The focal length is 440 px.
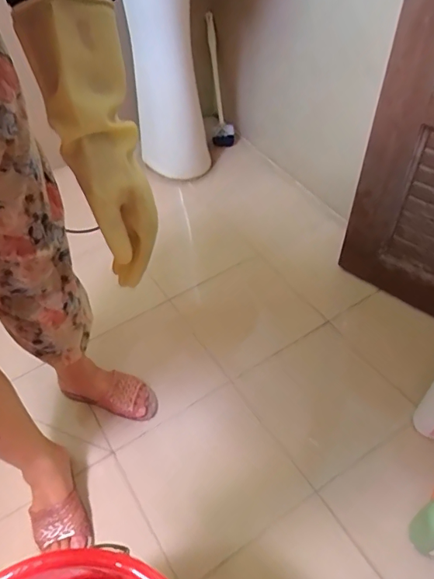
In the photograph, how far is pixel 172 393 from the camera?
104.6 centimetres

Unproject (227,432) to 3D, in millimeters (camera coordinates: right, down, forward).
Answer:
(24, 318, 956)

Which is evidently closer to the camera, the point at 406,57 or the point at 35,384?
the point at 406,57

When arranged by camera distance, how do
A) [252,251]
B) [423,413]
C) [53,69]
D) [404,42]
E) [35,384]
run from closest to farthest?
[53,69], [404,42], [423,413], [35,384], [252,251]

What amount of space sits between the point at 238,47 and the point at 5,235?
3.637 feet

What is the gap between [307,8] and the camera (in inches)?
43.08

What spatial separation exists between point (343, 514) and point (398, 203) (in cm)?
64.7

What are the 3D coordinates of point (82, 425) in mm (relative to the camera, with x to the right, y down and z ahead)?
(-349, 354, 1130)

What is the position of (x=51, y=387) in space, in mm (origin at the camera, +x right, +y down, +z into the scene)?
(-441, 262, 1169)

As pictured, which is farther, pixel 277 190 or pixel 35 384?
pixel 277 190

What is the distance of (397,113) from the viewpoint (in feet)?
2.744

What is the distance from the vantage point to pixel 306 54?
3.802 ft

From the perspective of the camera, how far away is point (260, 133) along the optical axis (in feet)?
4.868

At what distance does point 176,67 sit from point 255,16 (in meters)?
0.290

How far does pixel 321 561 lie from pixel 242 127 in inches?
51.70

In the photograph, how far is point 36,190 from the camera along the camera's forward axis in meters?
0.619

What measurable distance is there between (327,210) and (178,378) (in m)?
0.698

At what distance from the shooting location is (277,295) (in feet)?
3.918

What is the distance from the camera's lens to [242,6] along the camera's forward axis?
52.34 inches

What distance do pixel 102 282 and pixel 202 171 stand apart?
1.716ft

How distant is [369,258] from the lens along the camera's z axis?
1125mm

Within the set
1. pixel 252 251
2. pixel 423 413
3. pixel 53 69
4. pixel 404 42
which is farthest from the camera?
pixel 252 251

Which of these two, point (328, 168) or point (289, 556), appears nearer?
point (289, 556)
